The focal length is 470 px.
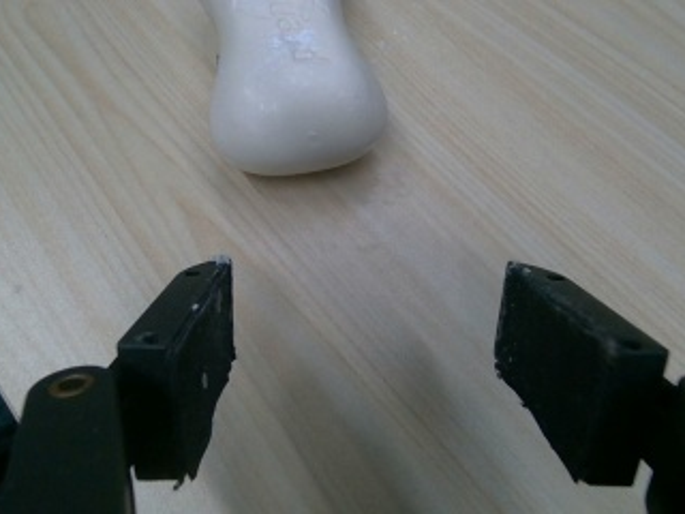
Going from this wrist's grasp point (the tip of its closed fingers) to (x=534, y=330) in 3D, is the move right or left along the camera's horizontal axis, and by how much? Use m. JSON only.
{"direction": "right", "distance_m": 0.031}

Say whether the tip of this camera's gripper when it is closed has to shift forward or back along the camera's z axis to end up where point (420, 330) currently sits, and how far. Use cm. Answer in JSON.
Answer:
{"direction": "forward", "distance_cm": 2.0}

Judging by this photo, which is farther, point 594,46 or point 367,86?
point 594,46

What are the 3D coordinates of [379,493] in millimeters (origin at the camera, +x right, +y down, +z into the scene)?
(9, 60, 117)

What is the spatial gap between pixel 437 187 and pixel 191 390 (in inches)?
4.12

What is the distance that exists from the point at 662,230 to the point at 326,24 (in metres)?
0.12

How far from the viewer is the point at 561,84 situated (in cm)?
16.9

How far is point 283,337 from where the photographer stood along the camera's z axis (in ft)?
0.42

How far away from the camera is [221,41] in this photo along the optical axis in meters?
0.13

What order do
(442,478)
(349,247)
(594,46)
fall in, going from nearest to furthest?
(442,478) < (349,247) < (594,46)

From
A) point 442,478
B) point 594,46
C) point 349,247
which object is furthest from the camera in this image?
point 594,46

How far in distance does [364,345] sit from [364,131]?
0.195ft

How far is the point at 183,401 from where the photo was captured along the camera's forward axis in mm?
68

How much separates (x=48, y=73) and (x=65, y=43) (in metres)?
0.01

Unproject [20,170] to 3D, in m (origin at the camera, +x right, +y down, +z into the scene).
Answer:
(-0.101, -0.027, 0.140)

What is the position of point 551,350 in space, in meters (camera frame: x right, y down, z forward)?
(0.036, 0.016, 0.081)

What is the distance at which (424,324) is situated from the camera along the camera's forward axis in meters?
0.13

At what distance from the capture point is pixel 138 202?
140 mm

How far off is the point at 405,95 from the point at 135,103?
0.09 meters

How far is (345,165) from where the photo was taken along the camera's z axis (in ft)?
0.49

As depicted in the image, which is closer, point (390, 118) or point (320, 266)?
point (320, 266)

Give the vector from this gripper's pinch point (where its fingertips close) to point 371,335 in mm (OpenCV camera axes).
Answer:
(5, 15, 19)

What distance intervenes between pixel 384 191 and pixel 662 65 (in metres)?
0.12

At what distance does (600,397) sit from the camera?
0.227 feet

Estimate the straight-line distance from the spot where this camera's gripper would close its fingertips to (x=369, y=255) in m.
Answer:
0.03

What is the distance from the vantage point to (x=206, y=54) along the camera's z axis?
0.16 m

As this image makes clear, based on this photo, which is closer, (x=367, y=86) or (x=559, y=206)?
(x=367, y=86)
